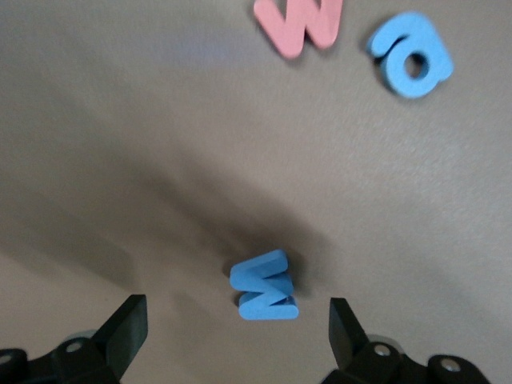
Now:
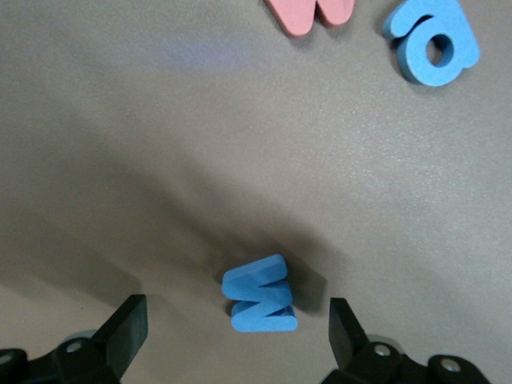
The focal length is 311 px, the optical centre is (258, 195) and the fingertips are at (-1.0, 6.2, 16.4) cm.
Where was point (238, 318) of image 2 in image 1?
[245, 308]
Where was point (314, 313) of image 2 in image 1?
[313, 302]
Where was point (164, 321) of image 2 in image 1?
[172, 308]
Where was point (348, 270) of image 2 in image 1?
[344, 263]
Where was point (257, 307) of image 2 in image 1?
[261, 298]
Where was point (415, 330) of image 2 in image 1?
[408, 319]
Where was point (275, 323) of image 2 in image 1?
[278, 312]
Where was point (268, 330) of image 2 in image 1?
[272, 318]
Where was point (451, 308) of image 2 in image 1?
[442, 298]
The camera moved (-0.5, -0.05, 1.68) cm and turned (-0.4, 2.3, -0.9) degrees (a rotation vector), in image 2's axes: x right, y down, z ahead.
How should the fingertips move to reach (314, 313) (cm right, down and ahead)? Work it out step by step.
Same point in image 1: (313, 302)
Lens distortion: small, but there's too little parallax to triangulate reliably
Estimated depth ~ 15.5 cm
Right of the camera = (x - centre x) * depth / focal length = (314 - 258) * 15.5 / 311 = 2.8 cm
Down from the camera = (y - centre y) * depth / focal length = (313 - 195) * 15.5 / 311 = 5.9 cm
Offset = (right, down, depth) - fingertips = (2.8, 5.9, 15.5) - (-1.0, 6.2, 16.4) = (3.8, -0.3, -0.9) cm
Between the fingers? maybe
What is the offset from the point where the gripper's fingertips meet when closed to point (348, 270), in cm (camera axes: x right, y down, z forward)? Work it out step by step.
Same point in image 1: (344, 263)
Lens distortion: small
Corrected for the turn = (344, 263) rotated by (0.4, -2.3, 0.9) degrees = (330, 261)
Shift in x = 330 - 348 = -18 px
Pixels from centre = 330 - 258 = 72 px
Depth = (focal length * move right - pixels from centre * move ahead) / shift = (311 * (-0.5) - 72 * 1.68) / (-18) = (-155.5 - 120.96) / (-18) = -276.46 / (-18) = 15.4 cm
Right of the camera = (x - centre x) * depth / focal length = (348 - 258) * 15.4 / 311 = 4.5 cm
Down from the camera = (y - centre y) * depth / focal length = (270 - 195) * 15.4 / 311 = 3.7 cm
Offset = (right, down, depth) - fingertips = (4.5, 3.7, 15.4) - (-1.0, 6.2, 16.4) = (5.5, -2.5, -1.0) cm
Between the fingers? no
